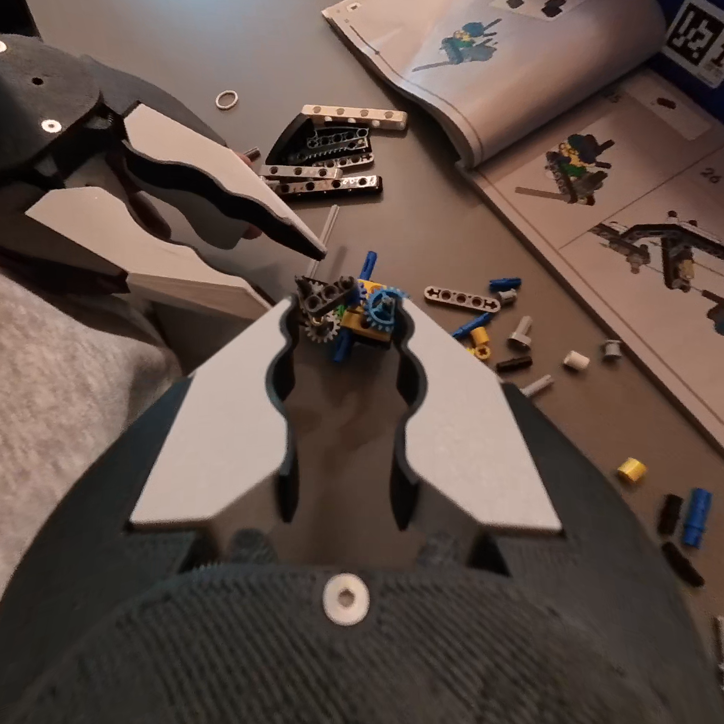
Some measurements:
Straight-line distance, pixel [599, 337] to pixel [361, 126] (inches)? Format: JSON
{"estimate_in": 7.4}
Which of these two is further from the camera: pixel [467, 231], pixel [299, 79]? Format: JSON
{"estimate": "pixel [299, 79]"}
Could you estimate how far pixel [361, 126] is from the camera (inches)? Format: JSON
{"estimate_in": 9.3}
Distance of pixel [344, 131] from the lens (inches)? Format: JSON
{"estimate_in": 9.3}
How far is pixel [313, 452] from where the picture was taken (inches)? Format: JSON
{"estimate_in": 7.8}
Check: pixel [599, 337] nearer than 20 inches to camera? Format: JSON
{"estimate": true}
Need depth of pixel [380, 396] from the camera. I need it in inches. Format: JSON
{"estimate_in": 7.9}
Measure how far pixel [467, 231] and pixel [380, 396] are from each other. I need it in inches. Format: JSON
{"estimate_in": 4.2}
